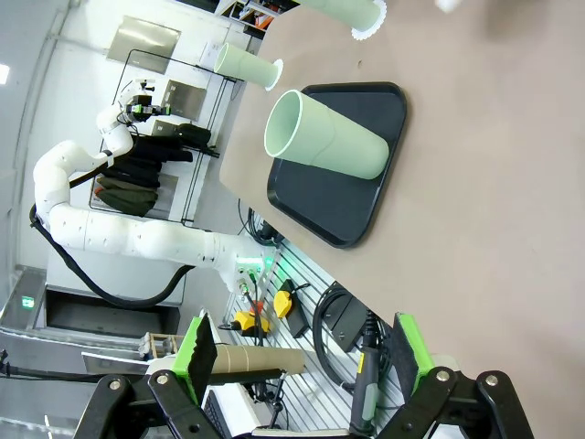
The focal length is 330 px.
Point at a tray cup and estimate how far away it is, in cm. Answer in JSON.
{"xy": [324, 137], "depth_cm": 36.8}
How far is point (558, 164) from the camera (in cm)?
23.5
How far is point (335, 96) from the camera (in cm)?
55.3
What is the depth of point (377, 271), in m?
0.44
